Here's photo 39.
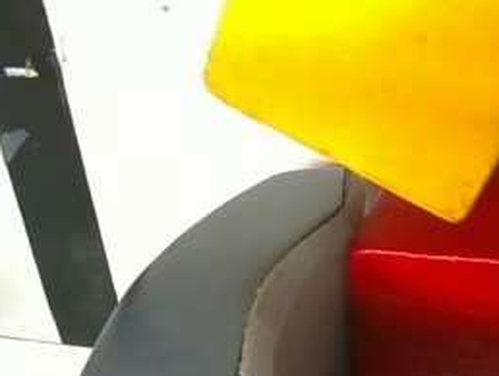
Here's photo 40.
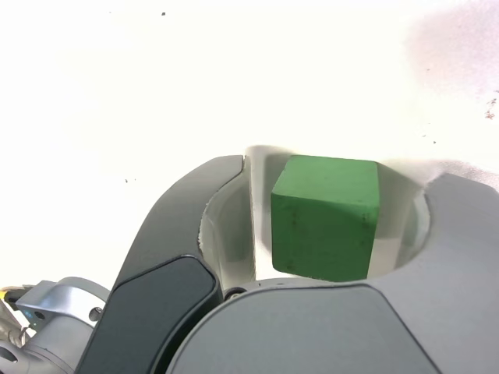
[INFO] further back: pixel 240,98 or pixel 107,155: pixel 107,155
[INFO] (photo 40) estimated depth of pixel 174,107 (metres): 0.155
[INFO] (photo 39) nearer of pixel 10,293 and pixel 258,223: pixel 258,223
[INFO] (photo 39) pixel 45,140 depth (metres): 0.170
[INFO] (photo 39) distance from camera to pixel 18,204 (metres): 0.181
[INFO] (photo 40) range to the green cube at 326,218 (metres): 0.110
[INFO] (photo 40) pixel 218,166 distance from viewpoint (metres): 0.108
